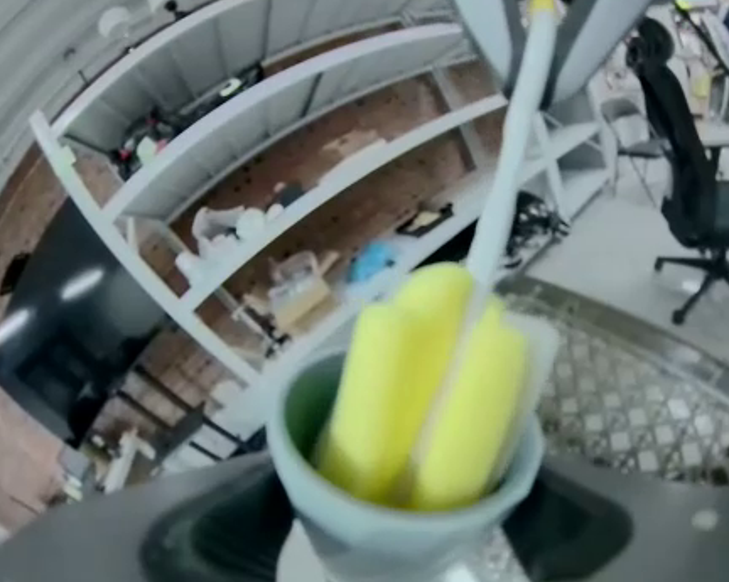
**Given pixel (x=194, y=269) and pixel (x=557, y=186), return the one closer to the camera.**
Pixel (x=194, y=269)

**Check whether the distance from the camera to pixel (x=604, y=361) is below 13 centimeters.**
No

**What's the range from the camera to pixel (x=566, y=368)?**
Around 30.9 centimeters

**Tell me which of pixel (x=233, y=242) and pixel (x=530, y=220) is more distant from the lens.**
Pixel (x=530, y=220)

